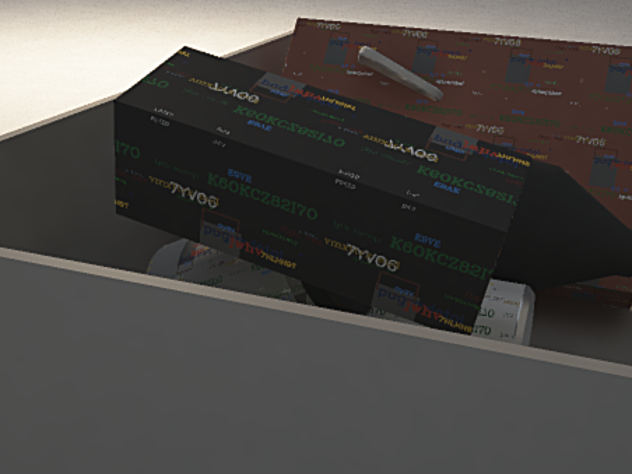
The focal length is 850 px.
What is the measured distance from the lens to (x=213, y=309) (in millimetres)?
297

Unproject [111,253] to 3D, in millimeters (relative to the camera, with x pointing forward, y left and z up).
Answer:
(580, 138, -11)

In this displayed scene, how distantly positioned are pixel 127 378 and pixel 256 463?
0.058 meters

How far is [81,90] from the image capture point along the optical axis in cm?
131.0

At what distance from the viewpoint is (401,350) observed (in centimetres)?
27.5

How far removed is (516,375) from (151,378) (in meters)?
0.135

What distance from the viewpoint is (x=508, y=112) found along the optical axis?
66.9 cm

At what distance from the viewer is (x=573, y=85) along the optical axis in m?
0.661

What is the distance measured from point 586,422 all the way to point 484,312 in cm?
24.6

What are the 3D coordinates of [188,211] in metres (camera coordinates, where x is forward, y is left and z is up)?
(0.429, 0.064, 0.013)

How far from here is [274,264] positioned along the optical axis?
42.8cm

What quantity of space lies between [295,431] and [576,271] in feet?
0.960

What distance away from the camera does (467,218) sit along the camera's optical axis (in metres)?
0.370

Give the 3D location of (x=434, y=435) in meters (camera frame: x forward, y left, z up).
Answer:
(0.282, -0.039, -0.066)

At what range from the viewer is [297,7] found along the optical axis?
2.244 metres

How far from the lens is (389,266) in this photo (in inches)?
15.78
